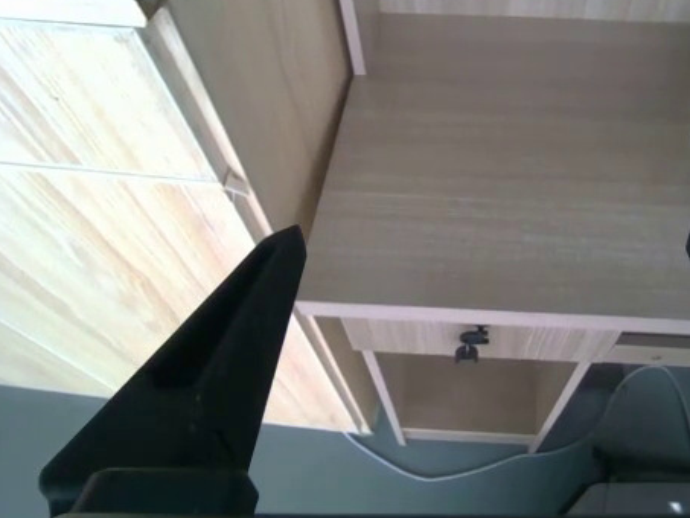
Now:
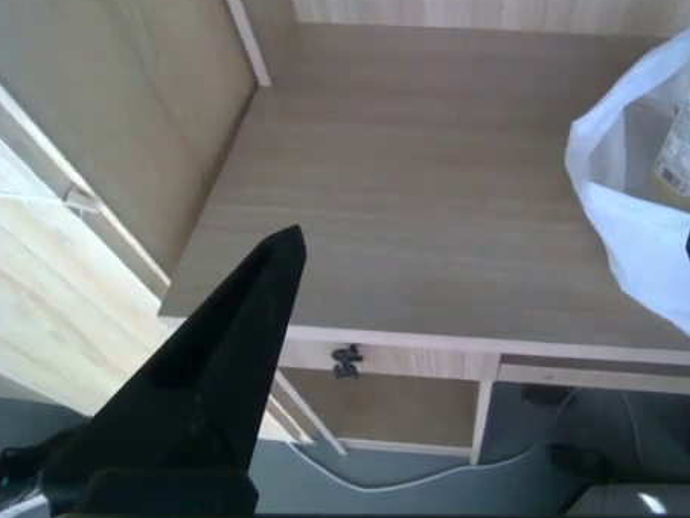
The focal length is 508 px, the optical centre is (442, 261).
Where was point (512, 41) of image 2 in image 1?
[595, 30]
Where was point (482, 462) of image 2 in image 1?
[540, 450]
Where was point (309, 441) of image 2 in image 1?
[368, 432]
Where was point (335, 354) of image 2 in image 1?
[463, 336]
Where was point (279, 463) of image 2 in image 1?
[336, 455]
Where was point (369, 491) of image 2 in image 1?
[428, 480]
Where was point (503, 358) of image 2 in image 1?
[621, 337]
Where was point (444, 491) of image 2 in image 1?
[504, 479]
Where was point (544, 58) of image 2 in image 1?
[629, 46]
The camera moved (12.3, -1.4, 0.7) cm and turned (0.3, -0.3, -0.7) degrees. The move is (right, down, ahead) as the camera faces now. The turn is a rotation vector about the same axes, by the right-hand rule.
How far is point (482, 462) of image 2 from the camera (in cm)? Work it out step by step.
Same point in image 1: (540, 450)
Lens distortion: small
With the camera's turn undone = (540, 450) rotated by (-0.3, 0.3, 0.7) degrees = (541, 454)
Shift in x = 541 - 482 = 59 px
Pixels from centre = 541 - 442 = 99 px
Depth = (focal length · move right - pixels from centre · move ahead) / shift = (508 · 12.3 - 99 · 0.7) / 59 = (6248.4 - 69.3) / 59 = 6179.1 / 59 = 104.7 cm
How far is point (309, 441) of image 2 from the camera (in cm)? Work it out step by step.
Same point in image 1: (368, 432)
Lens distortion: small
With the camera's turn undone = (368, 432) rotated by (-0.3, 0.3, 0.7) degrees = (368, 434)
Shift in x = 368 - 309 = 59 px
Pixels from centre = 368 - 442 = -74 px
Depth = (focal length · move right - pixels from centre · move ahead) / shift = (508 · 12.3 - (-74) · 0.7) / 59 = (6248.4 - (-51.8)) / 59 = 6300.2 / 59 = 106.8 cm
